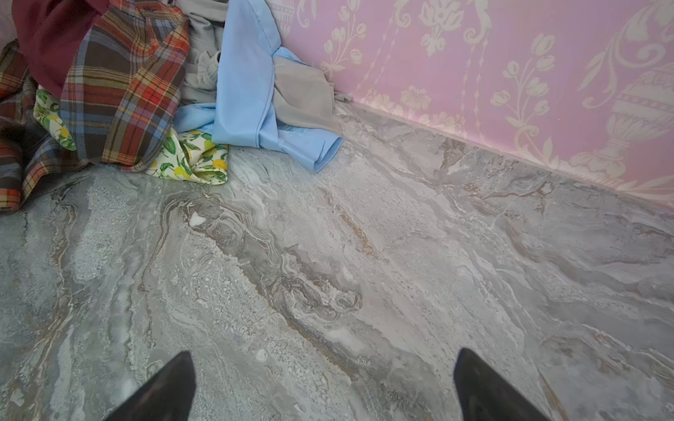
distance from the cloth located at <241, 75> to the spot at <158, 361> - 0.337 m
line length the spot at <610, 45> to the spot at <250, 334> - 0.498 m
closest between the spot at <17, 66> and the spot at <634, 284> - The spot at <634, 284>
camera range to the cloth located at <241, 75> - 0.380 m
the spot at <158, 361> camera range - 0.248 m
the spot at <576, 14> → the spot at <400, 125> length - 0.232 m
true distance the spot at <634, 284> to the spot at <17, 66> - 0.905 m
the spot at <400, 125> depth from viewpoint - 0.472 m
